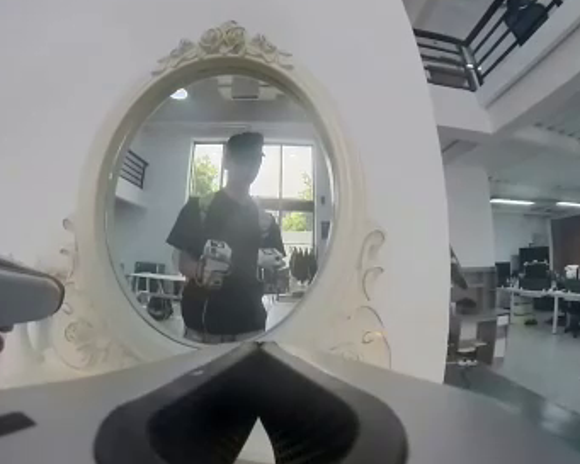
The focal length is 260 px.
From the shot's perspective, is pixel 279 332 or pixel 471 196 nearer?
pixel 279 332

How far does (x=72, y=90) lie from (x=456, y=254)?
12.864 ft

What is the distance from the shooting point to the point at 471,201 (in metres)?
3.258

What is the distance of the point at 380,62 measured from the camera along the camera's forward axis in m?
0.501

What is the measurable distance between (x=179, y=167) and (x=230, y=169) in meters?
0.103

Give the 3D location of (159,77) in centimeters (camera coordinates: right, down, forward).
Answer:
(-27.0, -32.3, 43.8)

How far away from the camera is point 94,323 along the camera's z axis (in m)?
0.396

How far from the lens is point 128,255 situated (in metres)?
0.434

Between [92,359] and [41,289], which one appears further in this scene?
[92,359]

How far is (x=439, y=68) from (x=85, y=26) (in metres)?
3.175

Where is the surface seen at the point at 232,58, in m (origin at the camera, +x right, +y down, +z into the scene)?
(-0.114, -0.357, 0.451)

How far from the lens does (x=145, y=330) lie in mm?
411

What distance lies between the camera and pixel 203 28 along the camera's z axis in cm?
44.9

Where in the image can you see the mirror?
[223, 209]

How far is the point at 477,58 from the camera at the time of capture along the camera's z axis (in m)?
2.295

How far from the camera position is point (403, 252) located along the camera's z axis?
0.460 meters

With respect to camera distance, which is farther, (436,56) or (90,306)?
(436,56)

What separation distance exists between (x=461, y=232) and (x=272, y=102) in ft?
11.912
